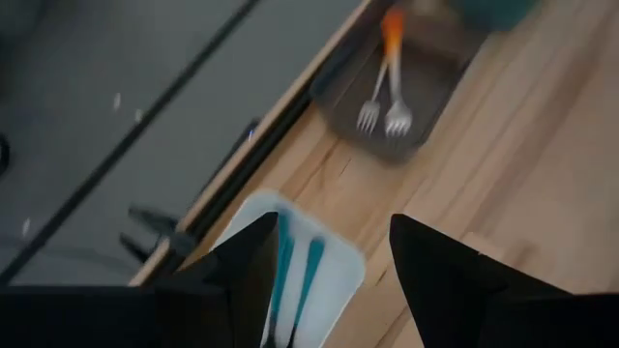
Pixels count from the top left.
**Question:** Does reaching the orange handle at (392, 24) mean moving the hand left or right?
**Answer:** right

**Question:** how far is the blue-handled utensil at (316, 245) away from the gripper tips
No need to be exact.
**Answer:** 27 cm

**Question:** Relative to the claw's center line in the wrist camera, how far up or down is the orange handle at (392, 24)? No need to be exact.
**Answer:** up 10 cm

